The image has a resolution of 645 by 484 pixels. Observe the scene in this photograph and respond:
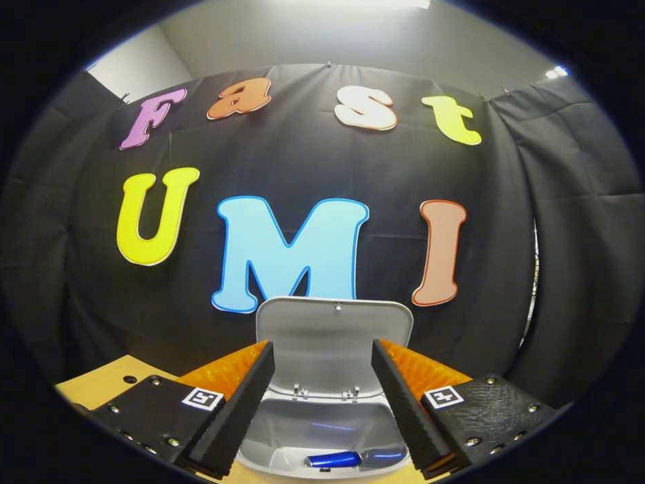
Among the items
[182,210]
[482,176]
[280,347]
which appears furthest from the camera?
[482,176]

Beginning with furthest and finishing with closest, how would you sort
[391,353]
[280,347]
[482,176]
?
1. [482,176]
2. [280,347]
3. [391,353]

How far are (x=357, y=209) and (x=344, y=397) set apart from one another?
407 mm

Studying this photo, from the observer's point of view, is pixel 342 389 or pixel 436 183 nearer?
pixel 342 389

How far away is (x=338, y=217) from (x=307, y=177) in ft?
0.43

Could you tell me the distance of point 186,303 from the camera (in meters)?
0.45

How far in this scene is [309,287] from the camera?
0.44 meters

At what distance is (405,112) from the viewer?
0.52 m

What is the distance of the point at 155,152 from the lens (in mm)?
471

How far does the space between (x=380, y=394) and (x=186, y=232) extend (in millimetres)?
552

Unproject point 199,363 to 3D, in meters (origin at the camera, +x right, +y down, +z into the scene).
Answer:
(-0.354, 0.387, 0.453)

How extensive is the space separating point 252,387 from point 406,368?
0.09 m

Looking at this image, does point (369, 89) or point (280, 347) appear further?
point (369, 89)

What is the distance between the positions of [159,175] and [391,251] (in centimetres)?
65.8

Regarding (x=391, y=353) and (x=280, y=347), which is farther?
(x=280, y=347)

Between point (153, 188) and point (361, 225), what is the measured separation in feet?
1.87

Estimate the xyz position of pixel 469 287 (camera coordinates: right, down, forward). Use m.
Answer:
(0.416, 0.141, 0.498)

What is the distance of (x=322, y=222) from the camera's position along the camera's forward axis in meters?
0.45

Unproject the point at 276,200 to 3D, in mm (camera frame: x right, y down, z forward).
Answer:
(-102, -104, 465)

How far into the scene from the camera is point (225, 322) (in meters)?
0.45

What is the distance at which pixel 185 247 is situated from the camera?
0.45 meters

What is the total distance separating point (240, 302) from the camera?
0.44m

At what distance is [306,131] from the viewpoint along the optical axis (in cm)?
49.4
